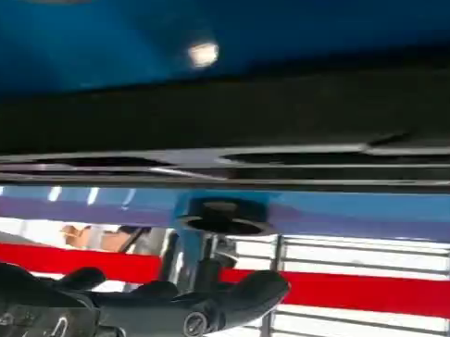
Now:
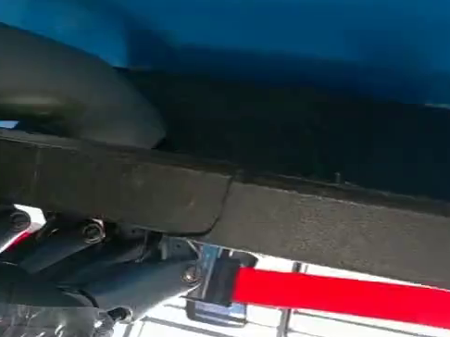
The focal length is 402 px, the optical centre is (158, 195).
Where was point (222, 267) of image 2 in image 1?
[208, 267]
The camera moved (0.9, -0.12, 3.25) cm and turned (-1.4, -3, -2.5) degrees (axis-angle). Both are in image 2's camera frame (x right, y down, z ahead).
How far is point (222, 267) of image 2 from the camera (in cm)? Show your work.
In image 1: (208, 267)
Lens distortion: small
Without the rotation = (208, 267) rotated by (1.4, 3, 2.5) degrees = (226, 260)
Disparity in y = 260 - 267 = -7 px, too small to triangulate
Estimated depth: about 41.8 cm
